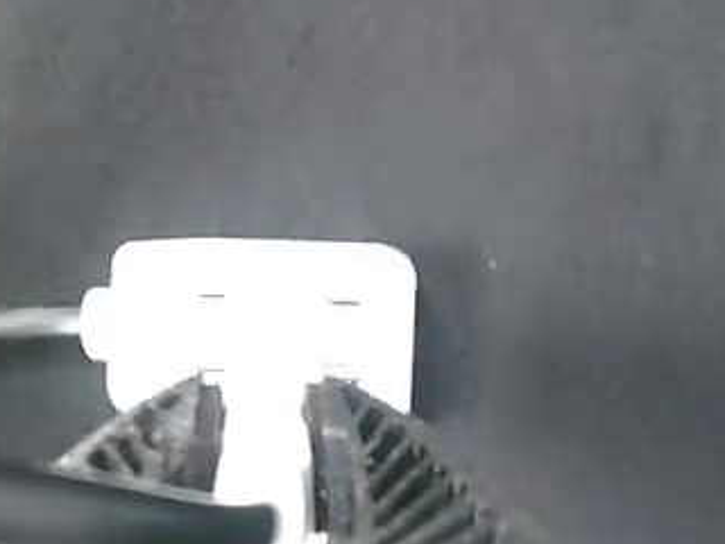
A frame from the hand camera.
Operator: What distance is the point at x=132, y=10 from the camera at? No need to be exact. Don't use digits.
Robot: Eighteen centimetres.
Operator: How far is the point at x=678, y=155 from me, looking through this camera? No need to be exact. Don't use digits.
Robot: Seventeen centimetres.
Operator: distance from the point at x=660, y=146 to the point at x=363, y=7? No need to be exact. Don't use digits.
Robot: Five centimetres.
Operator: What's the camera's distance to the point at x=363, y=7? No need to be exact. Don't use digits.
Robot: Eighteen centimetres.
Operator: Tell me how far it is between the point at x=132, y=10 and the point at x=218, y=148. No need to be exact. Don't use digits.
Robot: Three centimetres.
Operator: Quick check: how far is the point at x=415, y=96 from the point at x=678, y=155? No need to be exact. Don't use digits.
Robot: Four centimetres.
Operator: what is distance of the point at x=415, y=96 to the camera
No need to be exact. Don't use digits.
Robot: Eighteen centimetres.
